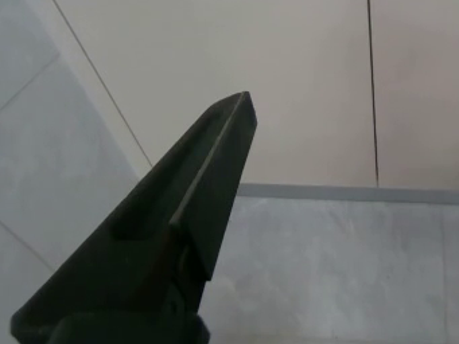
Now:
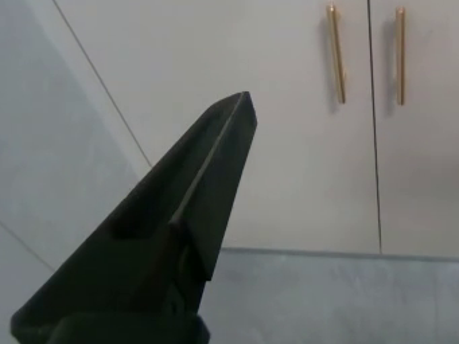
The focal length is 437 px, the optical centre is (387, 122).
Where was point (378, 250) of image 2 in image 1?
[375, 182]
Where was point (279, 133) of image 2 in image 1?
[247, 3]
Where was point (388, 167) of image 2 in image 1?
[386, 56]
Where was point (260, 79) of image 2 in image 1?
out of view
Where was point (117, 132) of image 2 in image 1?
[44, 5]
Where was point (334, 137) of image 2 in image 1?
[317, 8]
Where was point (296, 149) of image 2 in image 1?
[270, 28]
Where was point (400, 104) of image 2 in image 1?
out of view
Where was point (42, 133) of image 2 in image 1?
out of view
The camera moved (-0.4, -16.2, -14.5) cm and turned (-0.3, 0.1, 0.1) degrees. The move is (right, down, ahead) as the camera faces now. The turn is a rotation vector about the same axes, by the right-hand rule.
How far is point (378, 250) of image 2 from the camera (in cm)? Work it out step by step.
Same point in image 1: (375, 182)
Lens distortion: small
With the camera's turn undone = (375, 182) rotated by (0.3, -0.1, -0.1) degrees = (374, 180)
Disparity in y = 180 - 250 = -70 px
Pixels from centre = 180 - 122 = 58 px
Depth = (focal length * move down - pixels from centre * move ahead) / disparity = (437 * (-16.2) - 58 * (-14.5)) / (-70) = (-7079.4 - (-841)) / (-70) = -6238.4 / (-70) = 89.1 cm
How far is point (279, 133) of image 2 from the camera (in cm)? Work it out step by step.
Same point in image 1: (247, 3)
Lens distortion: small
With the camera's turn undone = (247, 3) rotated by (0.3, -0.1, -0.1) degrees = (246, 1)
Disparity in y = 1 - 133 = -132 px
Pixels from centre = 1 - 122 = -121 px
Depth = (focal length * move down - pixels from centre * move ahead) / disparity = (437 * (-16.2) - (-121) * (-14.5)) / (-132) = (-7079.4 - 1754.5) / (-132) = -8833.9 / (-132) = 66.9 cm
